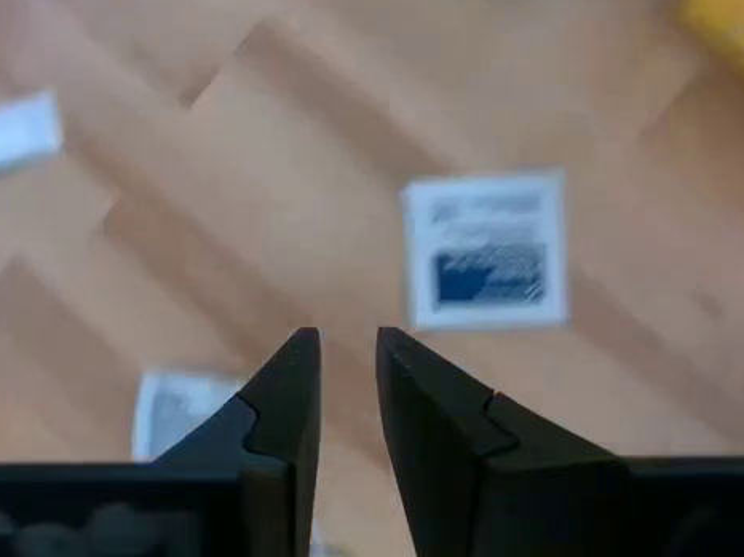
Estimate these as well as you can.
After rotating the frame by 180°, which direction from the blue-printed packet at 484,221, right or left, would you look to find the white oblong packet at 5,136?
right
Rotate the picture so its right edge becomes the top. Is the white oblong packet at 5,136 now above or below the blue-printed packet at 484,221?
below
